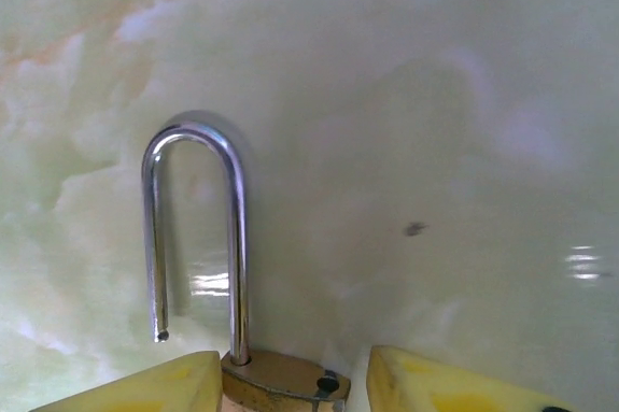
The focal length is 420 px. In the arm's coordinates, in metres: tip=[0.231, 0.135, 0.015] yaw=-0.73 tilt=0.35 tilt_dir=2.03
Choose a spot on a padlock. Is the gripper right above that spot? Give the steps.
Padlock: pixel (282, 402)
Going straight down, the gripper lands at: (297, 368)
Error right in the image ≈ -0.001 m
Error up in the image ≈ -0.005 m
Image right, in the arm's axes = (cos(yaw), sin(yaw)) = (cos(-0.73), sin(-0.73)) = (0.745, -0.667)
Image up, in the arm's axes = (-sin(yaw), cos(yaw)) = (0.667, 0.745)
Move = error right · image right + error up · image up = -0.001 · (0.745, -0.667) + (-0.005) · (0.667, 0.745) = (-0.004, -0.003) m
Target = tip + move = (0.231, 0.135) + (-0.004, -0.003) = (0.227, 0.132) m
Length of the move = √((-0.004)² + (-0.003)²) = 0.005 m
Lined up (within 0.02 m)? 0.005 < 0.02, so yes
